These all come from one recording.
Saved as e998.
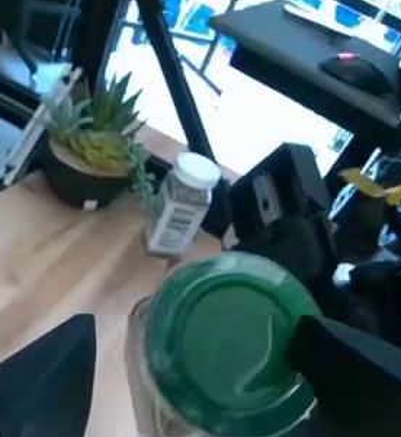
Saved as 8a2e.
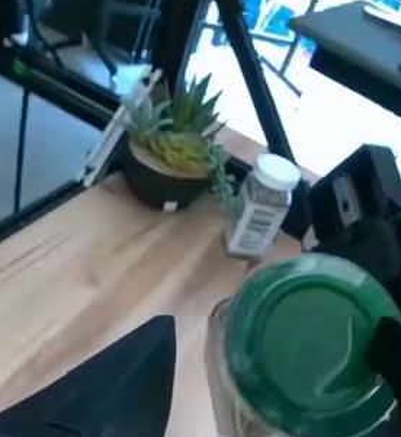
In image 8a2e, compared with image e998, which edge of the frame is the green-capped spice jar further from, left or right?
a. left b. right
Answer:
a.
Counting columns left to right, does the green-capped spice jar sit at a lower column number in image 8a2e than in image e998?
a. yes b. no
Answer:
b.
